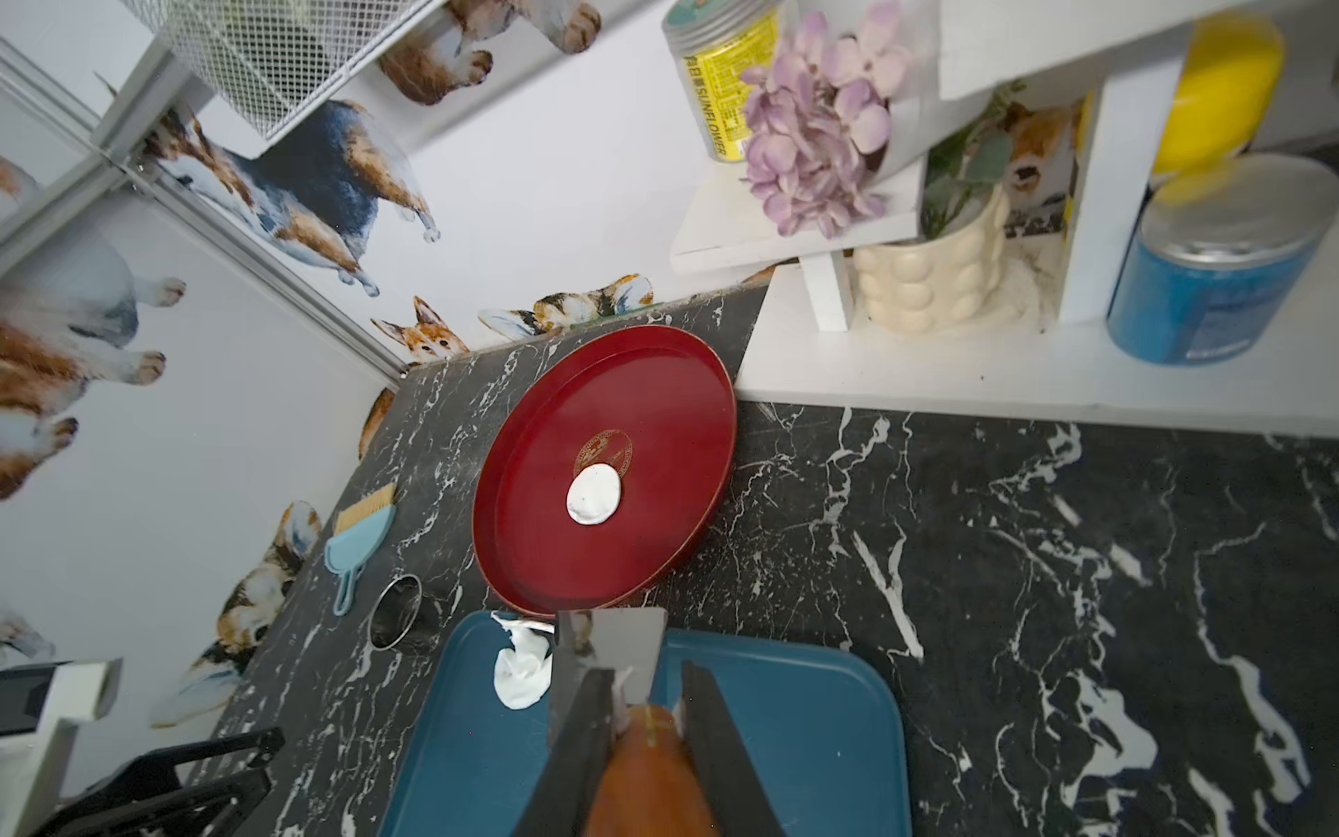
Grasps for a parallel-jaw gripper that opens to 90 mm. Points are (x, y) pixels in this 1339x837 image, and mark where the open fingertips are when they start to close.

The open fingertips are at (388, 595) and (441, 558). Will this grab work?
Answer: No

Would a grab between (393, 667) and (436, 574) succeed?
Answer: Yes

